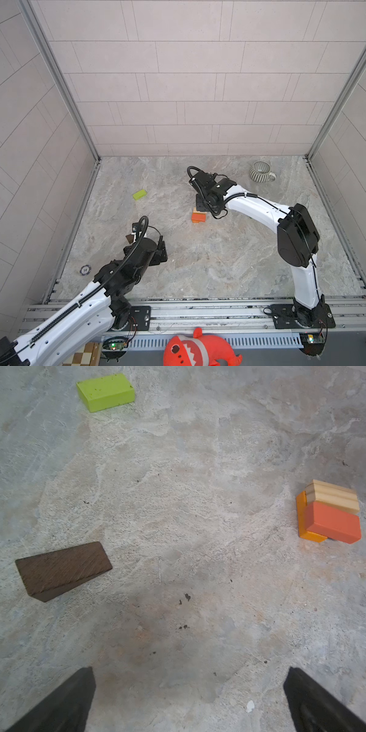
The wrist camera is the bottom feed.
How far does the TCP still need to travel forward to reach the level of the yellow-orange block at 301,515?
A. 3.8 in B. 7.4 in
B.
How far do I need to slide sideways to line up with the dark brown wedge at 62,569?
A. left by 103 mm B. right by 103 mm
A.
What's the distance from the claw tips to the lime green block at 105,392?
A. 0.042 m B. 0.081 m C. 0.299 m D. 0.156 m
C.
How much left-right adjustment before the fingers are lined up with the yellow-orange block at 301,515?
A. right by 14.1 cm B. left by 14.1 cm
A.
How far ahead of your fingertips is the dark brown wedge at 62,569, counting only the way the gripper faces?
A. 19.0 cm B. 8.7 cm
B.
